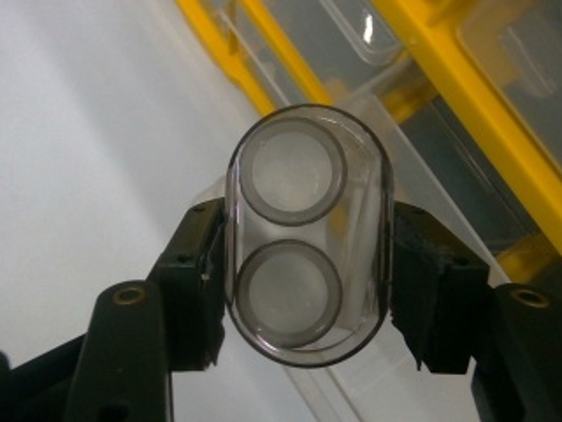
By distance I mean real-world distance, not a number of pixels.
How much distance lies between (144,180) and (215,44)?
0.129m

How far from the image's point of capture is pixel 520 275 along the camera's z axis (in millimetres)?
218

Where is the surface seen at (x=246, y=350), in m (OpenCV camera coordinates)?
(-0.028, 0.113, 0.308)

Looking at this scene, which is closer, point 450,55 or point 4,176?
point 450,55

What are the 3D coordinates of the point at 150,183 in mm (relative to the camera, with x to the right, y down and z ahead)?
(-111, -23, 320)

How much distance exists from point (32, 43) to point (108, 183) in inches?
5.75

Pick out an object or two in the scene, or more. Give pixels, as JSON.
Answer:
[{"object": "clear oval container", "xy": [308, 232]}]

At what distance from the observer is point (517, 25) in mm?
121

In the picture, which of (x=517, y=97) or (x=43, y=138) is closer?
(x=517, y=97)

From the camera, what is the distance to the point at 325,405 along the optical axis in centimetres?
30.9

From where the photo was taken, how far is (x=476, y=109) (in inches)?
4.87

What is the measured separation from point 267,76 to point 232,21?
0.046 metres

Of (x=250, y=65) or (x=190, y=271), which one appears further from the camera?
(x=250, y=65)

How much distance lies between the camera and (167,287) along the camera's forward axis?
0.228 feet

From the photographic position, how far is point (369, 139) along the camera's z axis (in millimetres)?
81

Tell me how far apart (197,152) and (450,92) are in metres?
0.237

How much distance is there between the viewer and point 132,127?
32.5 cm

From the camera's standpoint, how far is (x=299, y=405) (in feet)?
1.005
